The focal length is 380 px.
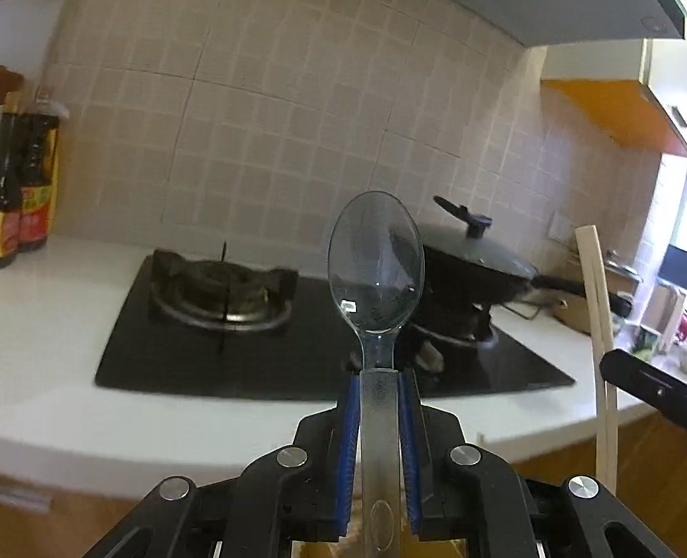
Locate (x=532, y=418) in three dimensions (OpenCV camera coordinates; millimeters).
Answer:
(254, 191, 450)

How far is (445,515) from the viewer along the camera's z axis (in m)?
0.06

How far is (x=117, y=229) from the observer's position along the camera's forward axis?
2.350 ft

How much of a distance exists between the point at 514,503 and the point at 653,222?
1534mm

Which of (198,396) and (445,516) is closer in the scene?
(445,516)

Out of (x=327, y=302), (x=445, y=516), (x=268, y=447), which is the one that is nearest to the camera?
(x=445, y=516)

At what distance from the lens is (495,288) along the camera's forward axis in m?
0.60

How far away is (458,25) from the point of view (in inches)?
31.64

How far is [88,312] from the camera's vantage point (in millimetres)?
423

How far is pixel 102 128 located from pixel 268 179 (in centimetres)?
39.3

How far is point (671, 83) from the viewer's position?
65.2 centimetres

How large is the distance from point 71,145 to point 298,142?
50.9 centimetres

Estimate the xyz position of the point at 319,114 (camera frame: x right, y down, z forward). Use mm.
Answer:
(-58, -362, 789)

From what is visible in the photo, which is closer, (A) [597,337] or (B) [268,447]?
(A) [597,337]

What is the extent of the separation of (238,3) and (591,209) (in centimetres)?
133.0

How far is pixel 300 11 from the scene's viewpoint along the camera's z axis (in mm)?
684

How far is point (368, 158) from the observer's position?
0.86m

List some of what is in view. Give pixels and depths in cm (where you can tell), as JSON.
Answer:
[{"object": "clear plastic spoon", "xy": [377, 282]}, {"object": "stove", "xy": [256, 337], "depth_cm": 48.7}]
